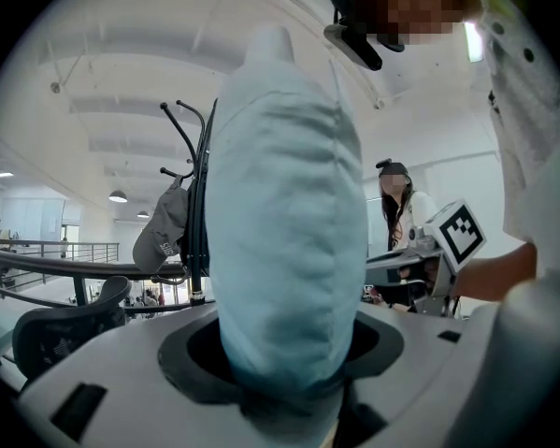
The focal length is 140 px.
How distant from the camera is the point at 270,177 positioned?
0.052 metres

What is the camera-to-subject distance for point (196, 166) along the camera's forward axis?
0.405 m

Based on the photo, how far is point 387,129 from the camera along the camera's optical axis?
1.986 m

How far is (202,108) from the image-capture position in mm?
2251

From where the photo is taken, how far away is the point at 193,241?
1.277 ft

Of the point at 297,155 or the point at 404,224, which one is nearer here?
the point at 297,155

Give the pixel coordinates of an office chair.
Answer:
(69, 328)

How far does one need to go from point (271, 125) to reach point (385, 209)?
3.401ft

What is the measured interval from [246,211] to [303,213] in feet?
0.072

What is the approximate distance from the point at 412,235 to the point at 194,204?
0.529 meters

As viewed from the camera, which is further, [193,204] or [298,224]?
[193,204]

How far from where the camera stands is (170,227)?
0.324 metres

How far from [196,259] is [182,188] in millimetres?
225

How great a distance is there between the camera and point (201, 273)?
15.80 inches

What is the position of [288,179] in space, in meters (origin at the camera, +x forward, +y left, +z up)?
(0.051, -0.003, 0.017)

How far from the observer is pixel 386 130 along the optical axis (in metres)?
2.006

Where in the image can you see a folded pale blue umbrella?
(288, 222)

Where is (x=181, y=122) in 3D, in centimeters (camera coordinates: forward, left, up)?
(243.3, 221.4, 228.8)

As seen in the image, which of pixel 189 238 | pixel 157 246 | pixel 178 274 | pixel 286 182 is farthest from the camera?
pixel 178 274
